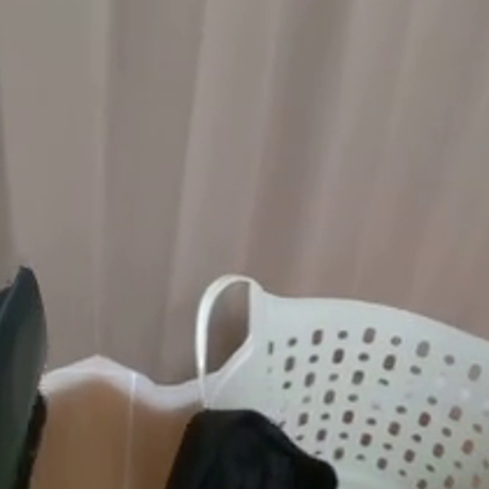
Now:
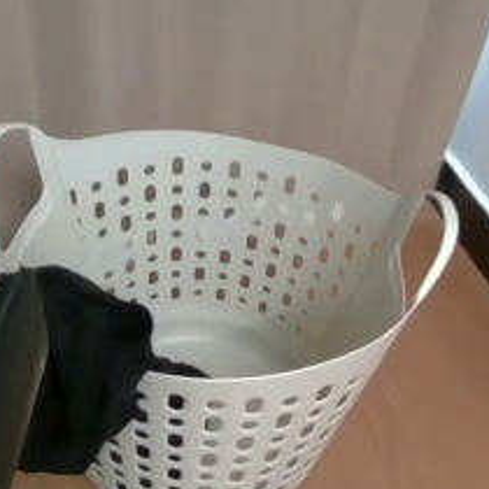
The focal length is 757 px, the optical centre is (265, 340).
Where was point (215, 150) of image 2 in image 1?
[407, 327]
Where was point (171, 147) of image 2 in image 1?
[367, 318]
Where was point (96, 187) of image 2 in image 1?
[292, 342]
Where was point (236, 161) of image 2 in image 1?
[425, 341]
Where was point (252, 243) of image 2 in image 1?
[424, 420]
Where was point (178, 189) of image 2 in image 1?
[364, 357]
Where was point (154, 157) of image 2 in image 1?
[350, 324]
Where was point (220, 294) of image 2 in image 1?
[381, 463]
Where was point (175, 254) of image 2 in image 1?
[347, 417]
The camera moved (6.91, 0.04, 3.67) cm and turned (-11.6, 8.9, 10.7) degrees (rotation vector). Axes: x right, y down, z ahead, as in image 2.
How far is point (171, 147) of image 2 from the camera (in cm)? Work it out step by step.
Same point in image 1: (367, 318)
Lens distortion: small
Without the rotation = (367, 318) rotated by (11.6, -8.9, -10.7) degrees = (230, 155)
Parallax in x = 230 - 171 = 59 px
Pixels from centre = 230 - 265 = -35 px
Depth = (focal length · move right - pixels from centre · move ahead) / parallax = (757 · 6.91 - (-35) · 3.67) / 59 = (5230.87 - (-128.45)) / 59 = 5359.32 / 59 = 90.8 cm
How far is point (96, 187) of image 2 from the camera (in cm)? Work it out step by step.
Same point in image 1: (292, 342)
Lens distortion: small
Without the rotation = (292, 342) rotated by (11.6, -8.9, -10.7) degrees = (159, 193)
Parallax in x = 159 - 96 = 63 px
Pixels from centre = 159 - 265 = -106 px
Depth = (focal length · move right - pixels from centre · move ahead) / parallax = (757 · 6.91 - (-106) · 3.67) / 63 = (5230.87 - (-389.02)) / 63 = 5619.89 / 63 = 89.2 cm
